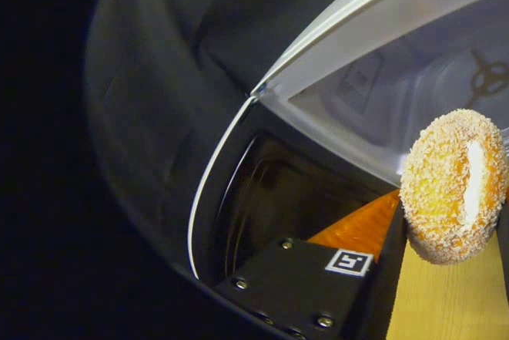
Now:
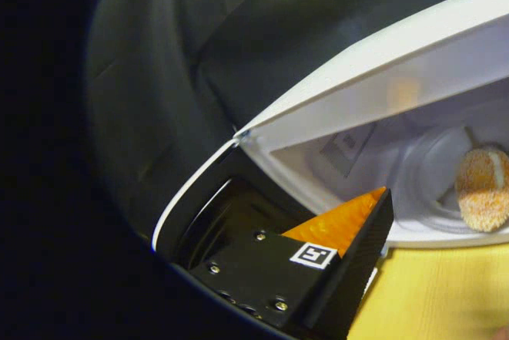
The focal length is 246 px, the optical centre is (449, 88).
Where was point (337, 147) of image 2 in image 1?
[350, 86]
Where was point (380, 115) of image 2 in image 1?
[394, 36]
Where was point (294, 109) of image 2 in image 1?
[310, 47]
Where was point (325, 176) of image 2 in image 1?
[344, 115]
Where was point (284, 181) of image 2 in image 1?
[306, 125]
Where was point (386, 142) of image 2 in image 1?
[396, 77]
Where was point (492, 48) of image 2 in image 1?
out of view
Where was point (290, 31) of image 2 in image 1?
out of view
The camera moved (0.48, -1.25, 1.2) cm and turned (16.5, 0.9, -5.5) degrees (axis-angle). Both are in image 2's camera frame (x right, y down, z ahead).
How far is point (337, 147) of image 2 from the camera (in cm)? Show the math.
Same point in image 1: (350, 86)
Lens distortion: too large to triangulate
Estimated depth ≈ 27.5 cm
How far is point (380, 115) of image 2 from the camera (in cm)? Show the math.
Same point in image 1: (394, 36)
Lens distortion: too large to triangulate
Estimated depth ≈ 12.1 cm
